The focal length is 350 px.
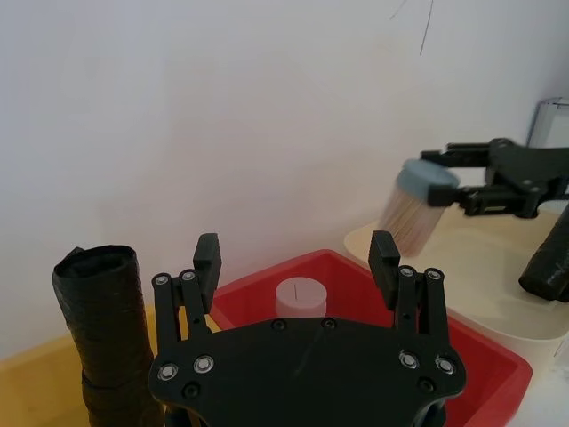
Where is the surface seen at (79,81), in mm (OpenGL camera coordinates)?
(-161, 105, -274)

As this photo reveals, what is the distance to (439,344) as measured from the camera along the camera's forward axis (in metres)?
0.111

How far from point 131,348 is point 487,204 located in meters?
0.268

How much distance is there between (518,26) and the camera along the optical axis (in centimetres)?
62.3

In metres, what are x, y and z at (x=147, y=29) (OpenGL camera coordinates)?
(-0.115, 0.156, -0.293)

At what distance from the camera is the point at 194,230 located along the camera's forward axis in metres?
0.377

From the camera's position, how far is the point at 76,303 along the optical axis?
202 mm

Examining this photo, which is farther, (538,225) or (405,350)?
(538,225)

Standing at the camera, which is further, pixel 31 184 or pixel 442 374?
pixel 31 184

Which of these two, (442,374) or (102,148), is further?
(102,148)

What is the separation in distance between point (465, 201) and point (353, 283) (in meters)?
0.207

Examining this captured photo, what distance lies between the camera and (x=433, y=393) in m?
0.097

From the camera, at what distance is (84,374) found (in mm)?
232

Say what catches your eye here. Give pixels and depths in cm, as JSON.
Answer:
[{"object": "garbage bag", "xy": [546, 268], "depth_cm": 45.1}]

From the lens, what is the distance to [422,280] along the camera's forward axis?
0.148 meters

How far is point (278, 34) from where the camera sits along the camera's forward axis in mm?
366

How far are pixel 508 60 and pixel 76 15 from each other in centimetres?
70.5

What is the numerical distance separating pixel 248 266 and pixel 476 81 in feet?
1.676
